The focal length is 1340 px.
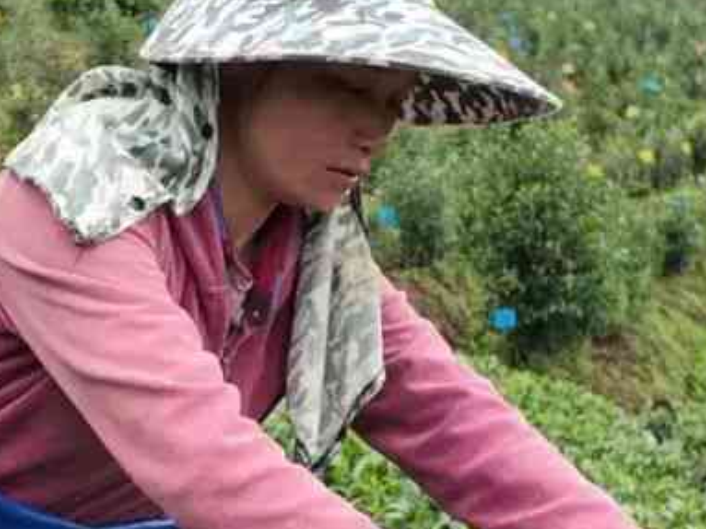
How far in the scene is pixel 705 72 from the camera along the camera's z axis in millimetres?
13520

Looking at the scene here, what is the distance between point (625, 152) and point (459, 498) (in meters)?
9.17

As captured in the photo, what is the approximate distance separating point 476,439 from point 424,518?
1032 millimetres

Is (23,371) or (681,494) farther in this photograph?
(681,494)

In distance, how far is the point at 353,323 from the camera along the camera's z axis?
63.5 inches

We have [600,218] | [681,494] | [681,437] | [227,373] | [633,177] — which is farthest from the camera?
[633,177]

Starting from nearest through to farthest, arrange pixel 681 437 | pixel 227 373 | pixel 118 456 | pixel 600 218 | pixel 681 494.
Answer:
pixel 118 456 < pixel 227 373 < pixel 681 494 < pixel 681 437 < pixel 600 218

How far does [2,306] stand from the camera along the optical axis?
1328 mm

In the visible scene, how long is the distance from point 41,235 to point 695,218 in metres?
8.41

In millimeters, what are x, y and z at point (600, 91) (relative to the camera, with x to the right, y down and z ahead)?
(2122, -1500, 12004)

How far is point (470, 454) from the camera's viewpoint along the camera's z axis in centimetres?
164

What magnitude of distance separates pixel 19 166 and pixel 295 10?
323 mm

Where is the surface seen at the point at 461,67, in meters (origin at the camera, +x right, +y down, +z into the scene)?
(0.10, -0.19, 1.35)

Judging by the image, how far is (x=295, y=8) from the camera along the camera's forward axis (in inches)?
54.4

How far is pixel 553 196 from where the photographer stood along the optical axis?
7.17m

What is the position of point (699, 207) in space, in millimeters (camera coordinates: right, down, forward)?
(2362, -388, 9551)

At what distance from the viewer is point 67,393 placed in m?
1.28

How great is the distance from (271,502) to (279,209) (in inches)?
19.3

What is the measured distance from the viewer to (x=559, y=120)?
8.41 metres

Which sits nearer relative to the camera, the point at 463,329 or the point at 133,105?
the point at 133,105

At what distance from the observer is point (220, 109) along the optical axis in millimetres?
1476

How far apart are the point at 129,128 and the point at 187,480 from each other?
1.26 ft

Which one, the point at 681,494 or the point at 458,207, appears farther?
the point at 458,207
